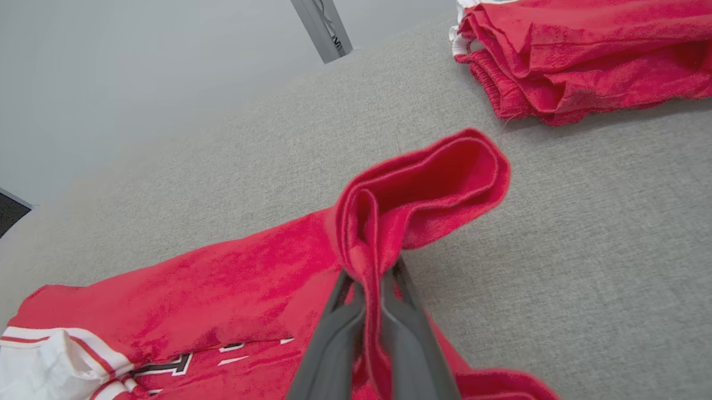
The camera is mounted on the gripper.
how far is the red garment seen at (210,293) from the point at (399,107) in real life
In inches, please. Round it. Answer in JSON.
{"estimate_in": 8}
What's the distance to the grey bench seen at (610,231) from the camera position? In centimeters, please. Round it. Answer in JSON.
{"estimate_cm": 16}
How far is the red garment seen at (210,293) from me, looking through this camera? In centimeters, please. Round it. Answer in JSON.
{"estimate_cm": 22}
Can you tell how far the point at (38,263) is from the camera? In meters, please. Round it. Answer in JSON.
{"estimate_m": 0.40}
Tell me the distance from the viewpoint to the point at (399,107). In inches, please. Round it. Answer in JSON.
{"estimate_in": 11}
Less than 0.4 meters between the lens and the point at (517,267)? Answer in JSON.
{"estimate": true}
